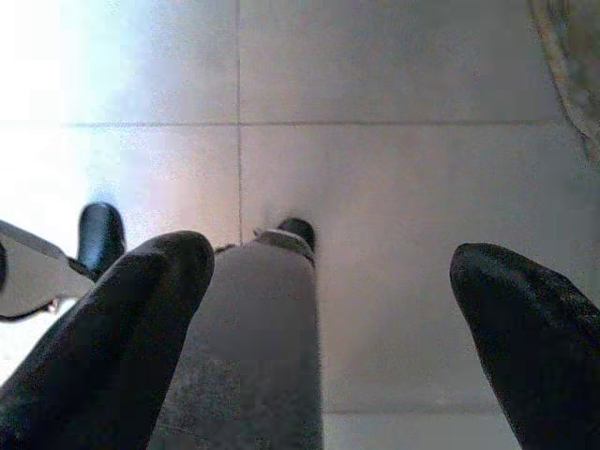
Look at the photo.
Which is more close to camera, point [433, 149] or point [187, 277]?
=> Point [187, 277].
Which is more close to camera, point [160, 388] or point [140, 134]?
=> Point [160, 388].
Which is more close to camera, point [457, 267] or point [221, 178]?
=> Point [457, 267].
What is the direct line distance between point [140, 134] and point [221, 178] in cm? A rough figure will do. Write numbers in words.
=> Fifteen centimetres.
